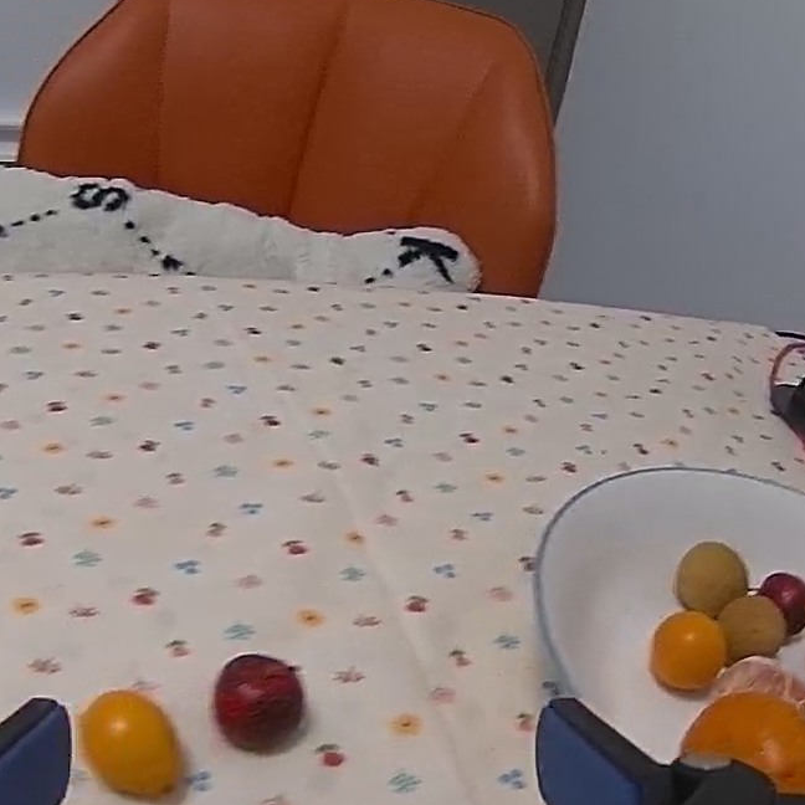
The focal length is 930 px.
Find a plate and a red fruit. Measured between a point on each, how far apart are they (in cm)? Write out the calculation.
Plate: pixel (610, 547), depth ~ 30.5 cm
Red fruit: pixel (257, 693), depth ~ 23.8 cm
Difference across the image ~ 12.1 cm
Depth difference = 30.5 - 23.8 = 6.7 cm
Distance = sqrt(difference across the image**2 + depth difference**2) = sqrt(12.1**2 + 6.7**2) = 13.8 cm
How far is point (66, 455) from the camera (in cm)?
34.3
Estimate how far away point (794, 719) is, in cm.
22.0
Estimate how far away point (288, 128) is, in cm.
80.3
